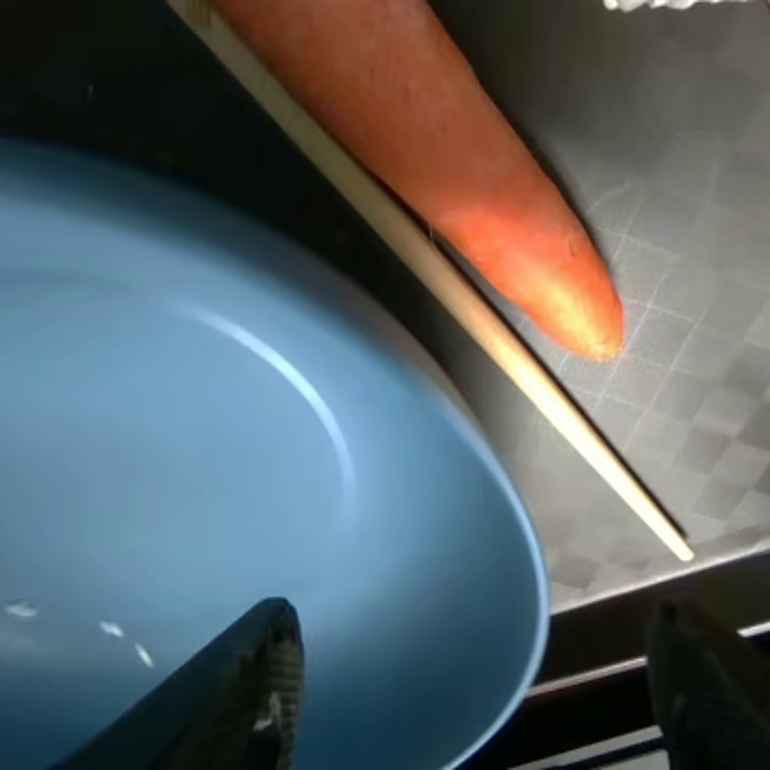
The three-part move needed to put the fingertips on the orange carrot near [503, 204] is 6 millimetres to the right, 45 millimetres up and 63 millimetres forward.
